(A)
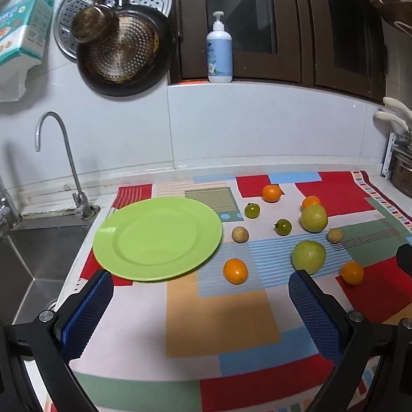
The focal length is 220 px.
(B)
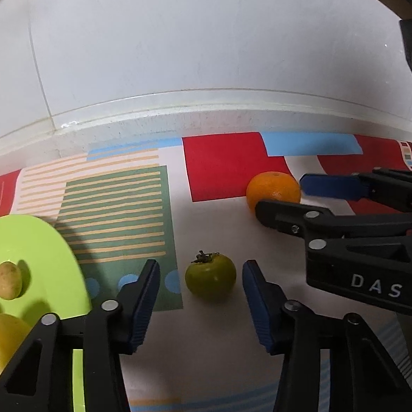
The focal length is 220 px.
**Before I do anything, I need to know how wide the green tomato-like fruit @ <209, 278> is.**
roughly 2.8 centimetres

